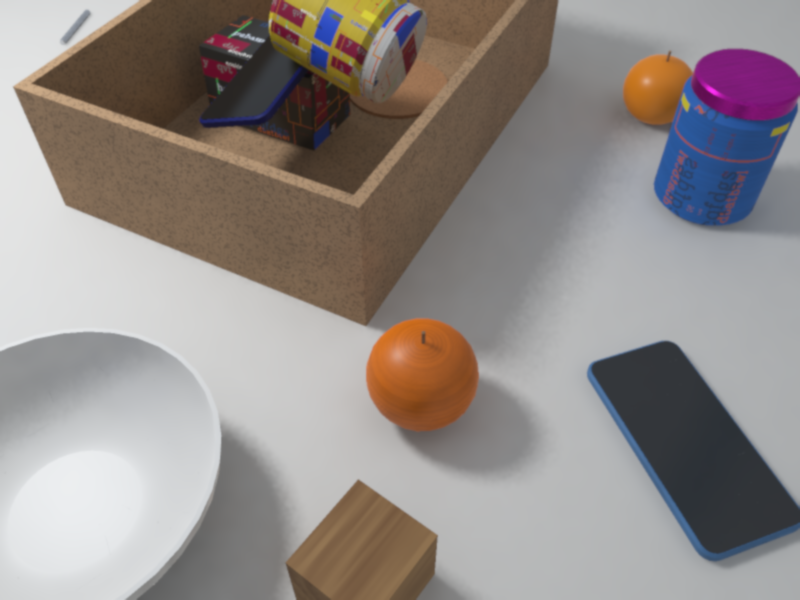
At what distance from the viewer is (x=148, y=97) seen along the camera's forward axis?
0.704 meters

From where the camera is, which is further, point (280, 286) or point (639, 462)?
point (280, 286)

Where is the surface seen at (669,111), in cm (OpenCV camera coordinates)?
(24.9, -17.5, 71.0)

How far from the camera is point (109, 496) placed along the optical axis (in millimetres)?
484

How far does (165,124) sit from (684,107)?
469 mm

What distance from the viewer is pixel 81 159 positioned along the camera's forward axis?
60.5 centimetres

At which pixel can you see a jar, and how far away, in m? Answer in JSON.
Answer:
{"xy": [726, 135], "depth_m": 0.578}

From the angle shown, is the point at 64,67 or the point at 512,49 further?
the point at 512,49

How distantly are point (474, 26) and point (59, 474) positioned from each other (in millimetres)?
592

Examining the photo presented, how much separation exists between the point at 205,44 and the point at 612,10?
477mm

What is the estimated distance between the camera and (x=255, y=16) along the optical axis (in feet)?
2.649

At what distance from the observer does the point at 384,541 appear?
412 millimetres

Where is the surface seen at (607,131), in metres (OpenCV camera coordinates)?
(0.200, -0.162, 0.737)

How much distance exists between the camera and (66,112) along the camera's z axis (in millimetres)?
570

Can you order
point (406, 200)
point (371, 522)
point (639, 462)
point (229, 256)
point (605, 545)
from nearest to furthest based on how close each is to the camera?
1. point (371, 522)
2. point (605, 545)
3. point (639, 462)
4. point (406, 200)
5. point (229, 256)

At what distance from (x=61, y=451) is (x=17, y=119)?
402mm

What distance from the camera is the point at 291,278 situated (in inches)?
22.90

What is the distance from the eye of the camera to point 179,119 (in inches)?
29.41
